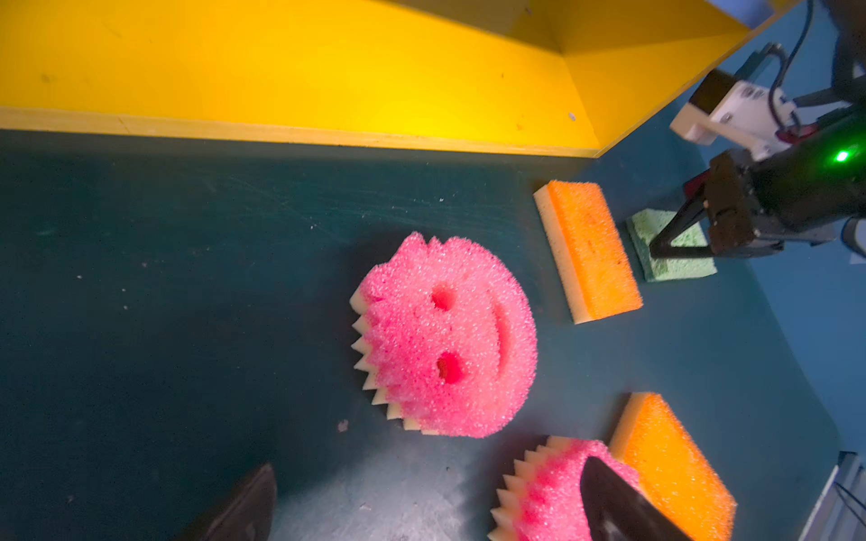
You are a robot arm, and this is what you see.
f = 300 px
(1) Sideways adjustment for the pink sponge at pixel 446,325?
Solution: 1.2cm to the right
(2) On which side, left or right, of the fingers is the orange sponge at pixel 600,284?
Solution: right
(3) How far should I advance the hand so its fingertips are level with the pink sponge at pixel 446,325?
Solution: 7.0cm
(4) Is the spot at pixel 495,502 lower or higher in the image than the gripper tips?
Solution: lower
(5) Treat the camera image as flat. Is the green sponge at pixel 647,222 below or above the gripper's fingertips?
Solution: above
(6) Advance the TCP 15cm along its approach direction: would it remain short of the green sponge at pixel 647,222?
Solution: yes
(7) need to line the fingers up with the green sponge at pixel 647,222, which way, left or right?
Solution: right
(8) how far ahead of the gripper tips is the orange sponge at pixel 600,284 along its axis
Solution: 16.2cm
